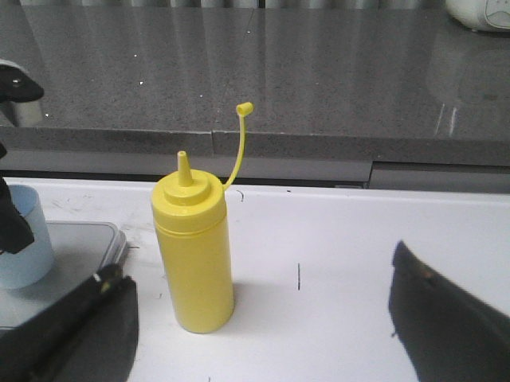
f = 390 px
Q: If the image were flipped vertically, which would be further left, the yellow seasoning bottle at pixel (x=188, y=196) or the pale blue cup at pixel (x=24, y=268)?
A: the pale blue cup
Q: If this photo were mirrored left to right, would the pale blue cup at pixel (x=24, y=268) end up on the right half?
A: yes
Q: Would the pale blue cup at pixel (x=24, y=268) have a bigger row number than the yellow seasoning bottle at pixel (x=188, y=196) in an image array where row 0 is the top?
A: yes
